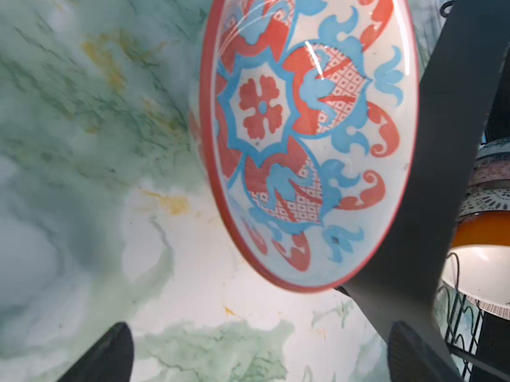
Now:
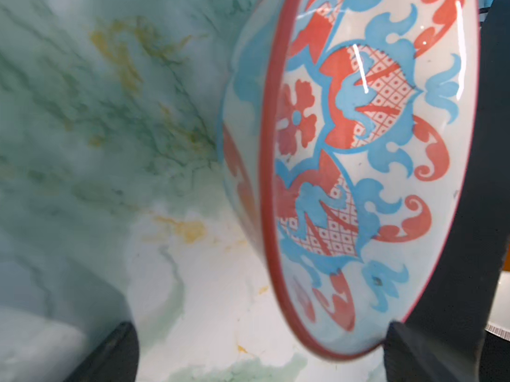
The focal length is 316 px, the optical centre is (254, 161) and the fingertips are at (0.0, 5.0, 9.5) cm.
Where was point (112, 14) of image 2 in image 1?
[99, 28]
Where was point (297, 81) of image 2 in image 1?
[261, 77]
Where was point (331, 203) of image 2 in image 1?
[299, 181]
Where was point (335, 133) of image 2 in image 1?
[301, 121]
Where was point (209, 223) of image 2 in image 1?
[191, 198]
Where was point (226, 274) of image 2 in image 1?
[209, 242]
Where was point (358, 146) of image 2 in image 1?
[322, 132]
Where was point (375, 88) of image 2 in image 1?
[333, 80]
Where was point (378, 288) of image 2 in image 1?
[335, 245]
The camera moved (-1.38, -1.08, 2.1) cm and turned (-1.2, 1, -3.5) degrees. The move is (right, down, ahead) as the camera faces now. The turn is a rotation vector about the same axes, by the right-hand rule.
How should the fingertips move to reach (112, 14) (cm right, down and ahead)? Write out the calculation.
In image 1: (99, 28)
Lens distortion: small
With the camera's turn undone = (99, 28) rotated by (1.2, -1, 3.5) degrees = (99, 9)
Parallax in x = 99 - 112 = -13 px
Pixels from centre = 99 - 254 = -155 px
Depth = (focal length * move right - pixels from centre * move ahead) / parallax = (316 * (-1.38) - (-155) * 2.1) / (-13) = (-436.08 - (-325.5)) / (-13) = -110.58 / (-13) = 8.5 cm
Right of the camera ~ -3.8 cm
Down from the camera ~ -3.7 cm
From the fingertips = (right, down, depth) - fingertips = (-3.8, -3.7, 8.5) - (0.0, 5.0, 9.5) = (-3.8, -8.7, -1.0) cm
Between the fingers? no
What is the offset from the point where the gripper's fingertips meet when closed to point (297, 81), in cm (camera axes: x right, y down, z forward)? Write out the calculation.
In image 1: (261, 77)
Lens distortion: small
With the camera's turn undone = (261, 77) rotated by (1.2, -1, 3.5) degrees = (261, 70)
Parallax in x = 261 - 297 = -36 px
Pixels from centre = 261 - 254 = 7 px
Depth = (focal length * move right - pixels from centre * move ahead) / parallax = (316 * (-1.38) - 7 * 2.1) / (-36) = (-436.08 - 14.7) / (-36) = -450.78 / (-36) = 12.5 cm
Right of the camera ~ 1.7 cm
Down from the camera ~ -2.9 cm
From the fingertips = (right, down, depth) - fingertips = (1.7, -2.9, 12.5) - (0.0, 5.0, 9.5) = (1.7, -7.9, 3.0) cm
Between the fingers? no
